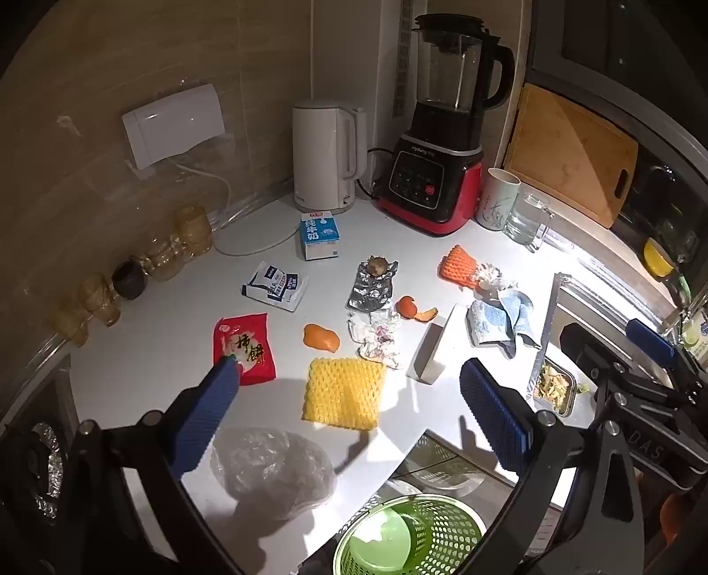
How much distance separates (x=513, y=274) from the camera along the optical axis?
0.492m

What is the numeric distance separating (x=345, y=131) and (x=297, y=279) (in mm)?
305

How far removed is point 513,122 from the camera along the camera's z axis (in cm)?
54.5

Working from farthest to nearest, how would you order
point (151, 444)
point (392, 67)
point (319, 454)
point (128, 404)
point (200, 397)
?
point (392, 67)
point (128, 404)
point (319, 454)
point (200, 397)
point (151, 444)

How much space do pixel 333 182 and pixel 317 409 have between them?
1.471 ft

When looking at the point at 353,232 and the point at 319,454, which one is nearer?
the point at 319,454

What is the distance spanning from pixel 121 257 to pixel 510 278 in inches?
31.15

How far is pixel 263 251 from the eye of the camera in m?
0.521

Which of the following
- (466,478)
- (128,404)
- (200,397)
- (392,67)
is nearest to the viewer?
(200,397)

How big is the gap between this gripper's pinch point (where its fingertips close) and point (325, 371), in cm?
22.6

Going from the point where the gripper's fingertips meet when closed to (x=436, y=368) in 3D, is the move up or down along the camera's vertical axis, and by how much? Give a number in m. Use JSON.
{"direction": "down", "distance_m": 0.061}

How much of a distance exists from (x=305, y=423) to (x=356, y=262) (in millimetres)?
300

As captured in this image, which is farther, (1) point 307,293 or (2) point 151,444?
(1) point 307,293

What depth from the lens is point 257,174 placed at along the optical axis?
0.600 m

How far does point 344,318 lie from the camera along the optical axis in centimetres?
41.5

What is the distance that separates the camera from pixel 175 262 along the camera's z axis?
1.530ft

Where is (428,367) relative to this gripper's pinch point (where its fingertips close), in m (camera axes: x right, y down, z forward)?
(0.099, 0.062, 0.187)

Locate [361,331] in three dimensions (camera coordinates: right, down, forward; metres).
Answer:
(0.018, 0.061, 0.390)

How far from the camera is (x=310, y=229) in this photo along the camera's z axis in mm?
497

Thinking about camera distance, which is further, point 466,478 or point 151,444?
point 466,478

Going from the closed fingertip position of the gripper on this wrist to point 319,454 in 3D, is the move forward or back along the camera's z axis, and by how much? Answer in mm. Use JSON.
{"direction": "forward", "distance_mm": 127}

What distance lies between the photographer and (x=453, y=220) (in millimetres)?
538

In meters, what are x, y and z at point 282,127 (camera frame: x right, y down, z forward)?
(-0.163, -0.396, 0.573)

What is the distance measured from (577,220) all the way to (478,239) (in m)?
0.321

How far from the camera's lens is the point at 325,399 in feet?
1.036

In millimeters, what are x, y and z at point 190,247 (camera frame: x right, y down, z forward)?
(-325, -85, 493)

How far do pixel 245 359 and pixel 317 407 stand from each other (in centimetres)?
12.5
